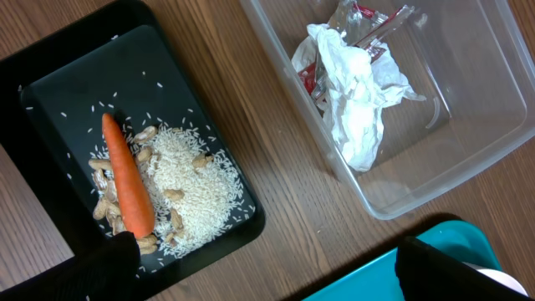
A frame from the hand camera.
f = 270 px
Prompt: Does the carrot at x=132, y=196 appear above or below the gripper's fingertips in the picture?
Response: Above.

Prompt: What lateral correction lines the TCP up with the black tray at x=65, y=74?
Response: Left by 22.0 cm.

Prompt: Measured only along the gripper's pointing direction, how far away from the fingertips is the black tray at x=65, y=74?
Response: 22.6 cm.

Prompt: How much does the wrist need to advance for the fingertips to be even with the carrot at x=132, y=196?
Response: 16.1 cm.

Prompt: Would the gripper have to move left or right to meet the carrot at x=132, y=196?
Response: Left.

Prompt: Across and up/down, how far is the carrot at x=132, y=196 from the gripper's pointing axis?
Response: Left by 14.2 cm and down by 9.3 cm.

